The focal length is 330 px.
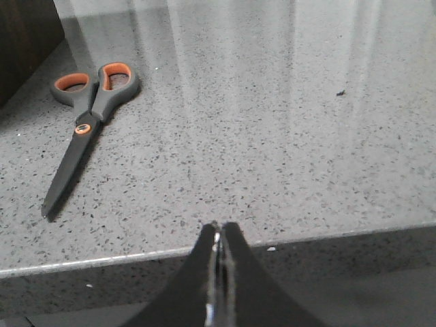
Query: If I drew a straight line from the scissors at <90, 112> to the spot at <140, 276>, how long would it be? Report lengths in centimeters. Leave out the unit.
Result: 15.1
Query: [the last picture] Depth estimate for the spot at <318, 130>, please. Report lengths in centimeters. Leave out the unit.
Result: 23.4
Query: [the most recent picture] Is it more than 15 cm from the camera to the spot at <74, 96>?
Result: yes
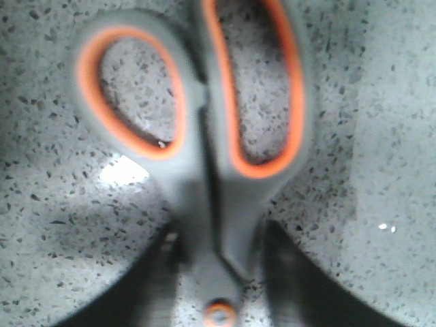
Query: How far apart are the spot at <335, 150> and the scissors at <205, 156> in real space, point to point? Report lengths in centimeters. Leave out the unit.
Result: 4.9
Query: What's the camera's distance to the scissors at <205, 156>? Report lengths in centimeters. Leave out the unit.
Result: 11.4
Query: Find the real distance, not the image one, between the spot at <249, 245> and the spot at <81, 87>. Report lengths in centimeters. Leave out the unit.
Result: 8.1
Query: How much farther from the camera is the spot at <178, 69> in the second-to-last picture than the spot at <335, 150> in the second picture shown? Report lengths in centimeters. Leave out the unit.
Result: 21.8
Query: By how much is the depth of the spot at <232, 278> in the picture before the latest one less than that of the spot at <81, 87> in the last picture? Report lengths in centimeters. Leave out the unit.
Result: 3.3
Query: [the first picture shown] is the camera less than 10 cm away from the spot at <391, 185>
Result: no
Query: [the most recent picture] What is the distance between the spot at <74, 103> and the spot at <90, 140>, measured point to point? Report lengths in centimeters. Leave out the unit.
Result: 1.4
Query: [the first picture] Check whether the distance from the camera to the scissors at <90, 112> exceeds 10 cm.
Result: yes
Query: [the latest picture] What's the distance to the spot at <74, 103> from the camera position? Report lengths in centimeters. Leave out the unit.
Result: 11.7
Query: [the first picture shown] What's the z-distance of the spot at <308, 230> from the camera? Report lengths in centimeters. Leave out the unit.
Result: 16.7
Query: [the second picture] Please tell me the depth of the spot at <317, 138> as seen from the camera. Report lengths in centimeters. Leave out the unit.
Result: 12.3
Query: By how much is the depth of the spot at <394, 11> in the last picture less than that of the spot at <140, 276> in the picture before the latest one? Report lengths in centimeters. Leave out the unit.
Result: 5.0
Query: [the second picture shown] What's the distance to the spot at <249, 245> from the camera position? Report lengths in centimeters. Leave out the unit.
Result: 12.3
